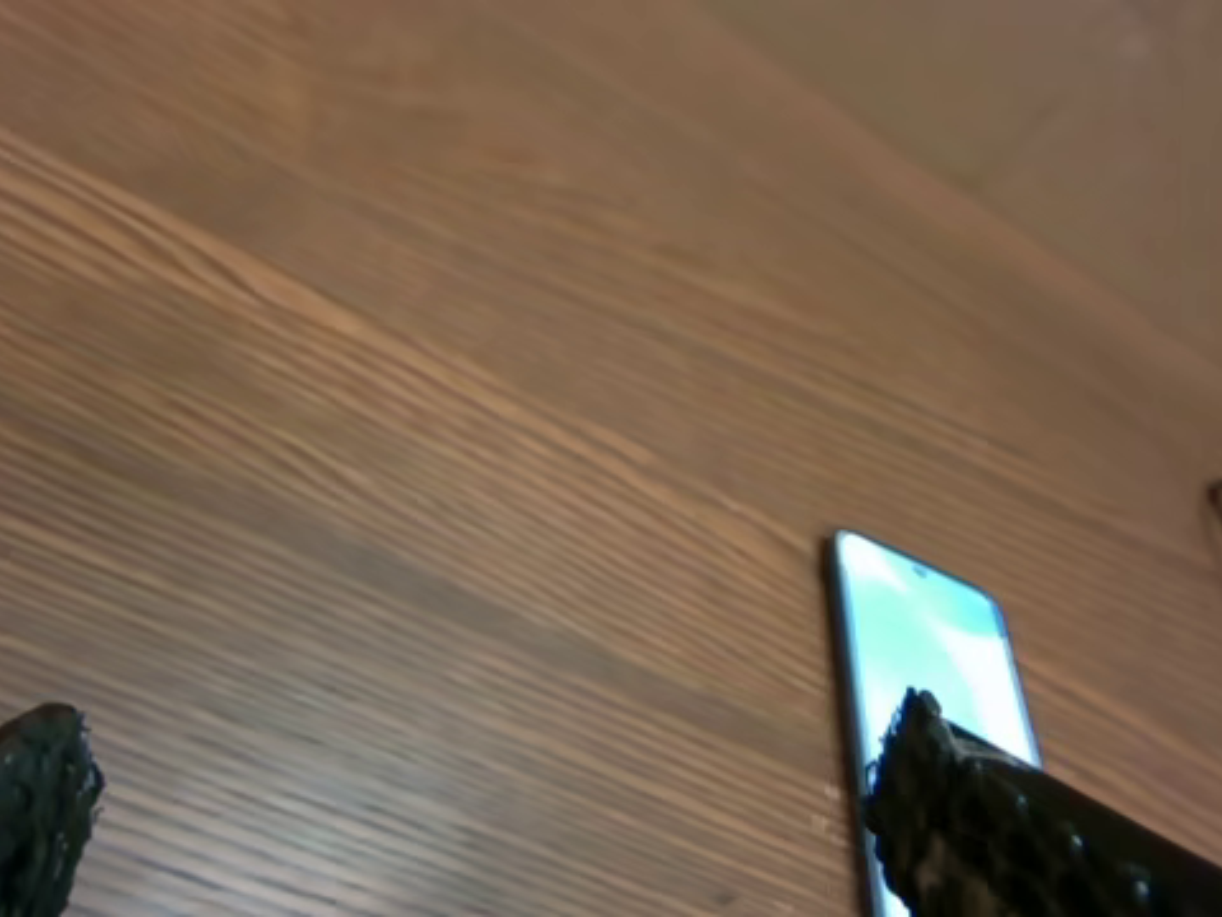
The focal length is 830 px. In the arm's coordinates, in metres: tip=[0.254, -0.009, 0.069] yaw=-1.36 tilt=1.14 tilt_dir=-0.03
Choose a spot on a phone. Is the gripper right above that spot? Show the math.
Phone: pixel (920, 635)
Spot straight below the gripper: (297, 866)
Error right in the image ≈ 0.187 m
Error up in the image ≈ 0.080 m
Image right, in the arm's axes = (cos(yaw), sin(yaw)) = (cos(-1.36), sin(-1.36)) = (0.209, -0.978)
Image up, in the arm's axes = (-sin(yaw), cos(yaw)) = (0.978, 0.209)
Move = error right × image right + error up × image up = 0.187 × (0.209, -0.978) + 0.080 × (0.978, 0.209) = (0.117, -0.166) m
Goal = tip + move = (0.254, -0.009) + (0.117, -0.166) = (0.371, -0.175) m
Length of the move = √(0.117² + (-0.166)²) = 0.203 m
Lined up (within 0.02 m)? 0.203 ≥ 0.02, so no
